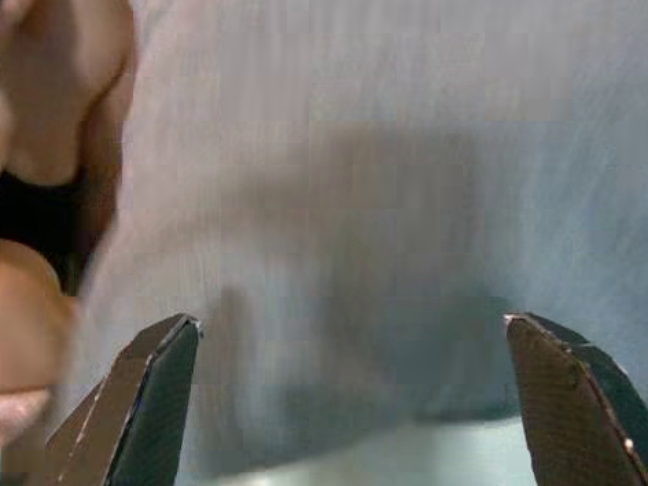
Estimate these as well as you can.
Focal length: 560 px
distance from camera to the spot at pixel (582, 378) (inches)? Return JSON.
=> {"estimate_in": 3.3}
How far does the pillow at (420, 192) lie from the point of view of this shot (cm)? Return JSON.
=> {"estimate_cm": 13.3}
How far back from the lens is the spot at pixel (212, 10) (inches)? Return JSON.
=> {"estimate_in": 7.1}
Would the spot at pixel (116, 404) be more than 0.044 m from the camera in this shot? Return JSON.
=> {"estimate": true}
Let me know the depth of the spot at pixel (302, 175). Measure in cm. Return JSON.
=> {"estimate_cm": 14.3}
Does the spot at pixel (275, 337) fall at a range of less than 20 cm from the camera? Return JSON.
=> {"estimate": true}
